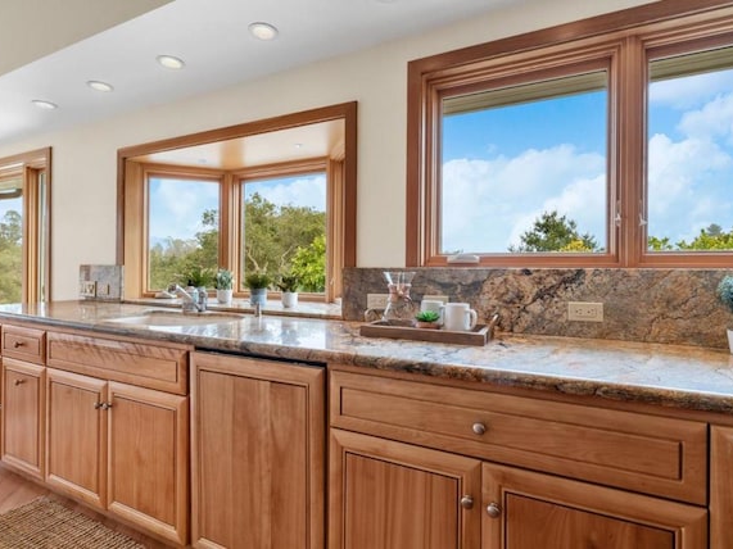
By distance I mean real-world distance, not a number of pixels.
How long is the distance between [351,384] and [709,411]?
2.76 feet

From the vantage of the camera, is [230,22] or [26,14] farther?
[26,14]

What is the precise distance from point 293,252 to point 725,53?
219 centimetres

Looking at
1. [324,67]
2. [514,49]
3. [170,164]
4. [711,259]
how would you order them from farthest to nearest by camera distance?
[170,164]
[324,67]
[514,49]
[711,259]

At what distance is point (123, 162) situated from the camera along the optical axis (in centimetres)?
286

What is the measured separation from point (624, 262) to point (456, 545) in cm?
111

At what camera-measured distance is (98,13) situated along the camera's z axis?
71.6 inches

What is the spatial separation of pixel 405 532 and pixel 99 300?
2676mm

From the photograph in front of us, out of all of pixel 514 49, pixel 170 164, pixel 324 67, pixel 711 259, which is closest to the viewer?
pixel 711 259

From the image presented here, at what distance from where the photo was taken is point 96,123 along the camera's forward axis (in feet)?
9.83

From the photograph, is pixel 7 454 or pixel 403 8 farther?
pixel 7 454

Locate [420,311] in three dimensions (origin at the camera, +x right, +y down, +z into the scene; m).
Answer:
(0.22, 0.15, 1.73)

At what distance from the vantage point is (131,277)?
2.88 meters

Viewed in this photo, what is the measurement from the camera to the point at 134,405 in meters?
1.70

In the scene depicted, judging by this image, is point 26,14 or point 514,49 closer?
point 514,49

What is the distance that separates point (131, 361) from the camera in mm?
1710

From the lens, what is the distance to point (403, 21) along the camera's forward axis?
68.0 inches

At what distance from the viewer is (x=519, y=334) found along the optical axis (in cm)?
158

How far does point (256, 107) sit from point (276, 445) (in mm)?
1754

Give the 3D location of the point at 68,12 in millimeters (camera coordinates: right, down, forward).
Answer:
(-1326, -1171, 1925)

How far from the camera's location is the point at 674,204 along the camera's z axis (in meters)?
1.47

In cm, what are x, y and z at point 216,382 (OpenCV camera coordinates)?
(-52, 38, 148)

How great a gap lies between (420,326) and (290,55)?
56.9 inches
